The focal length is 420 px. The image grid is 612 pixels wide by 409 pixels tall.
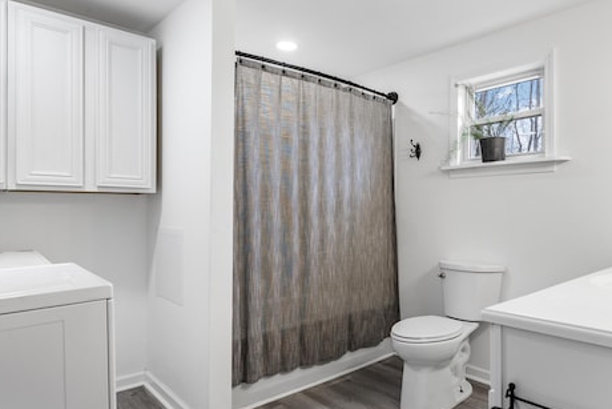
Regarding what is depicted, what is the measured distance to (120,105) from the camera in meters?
2.45

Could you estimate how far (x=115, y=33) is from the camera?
2411mm

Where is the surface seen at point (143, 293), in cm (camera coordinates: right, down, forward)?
(-106, 59, 286)

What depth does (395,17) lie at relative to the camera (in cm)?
247

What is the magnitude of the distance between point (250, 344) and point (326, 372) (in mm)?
687

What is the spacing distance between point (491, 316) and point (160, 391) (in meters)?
2.19

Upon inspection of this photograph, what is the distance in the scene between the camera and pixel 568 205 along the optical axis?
2307 mm

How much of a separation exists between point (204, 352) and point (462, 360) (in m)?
1.53

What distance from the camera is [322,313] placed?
2773 mm

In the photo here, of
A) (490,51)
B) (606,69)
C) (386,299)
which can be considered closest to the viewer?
(606,69)

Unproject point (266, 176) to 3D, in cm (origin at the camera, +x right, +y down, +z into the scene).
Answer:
(-23, -17, 251)

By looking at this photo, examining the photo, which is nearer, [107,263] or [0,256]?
[0,256]

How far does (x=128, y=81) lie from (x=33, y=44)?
0.45 meters

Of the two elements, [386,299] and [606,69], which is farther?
[386,299]

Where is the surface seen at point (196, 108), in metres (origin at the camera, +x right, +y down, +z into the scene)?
(-0.56, -0.50, 2.22)

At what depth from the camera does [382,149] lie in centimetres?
320

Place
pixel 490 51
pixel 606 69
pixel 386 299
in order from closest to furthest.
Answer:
pixel 606 69, pixel 490 51, pixel 386 299

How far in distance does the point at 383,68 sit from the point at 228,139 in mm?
1801

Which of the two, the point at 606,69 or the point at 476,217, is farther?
the point at 476,217

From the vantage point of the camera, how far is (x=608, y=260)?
2148 mm

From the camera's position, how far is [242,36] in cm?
281

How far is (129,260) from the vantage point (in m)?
2.81

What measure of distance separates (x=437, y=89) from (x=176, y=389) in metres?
2.61
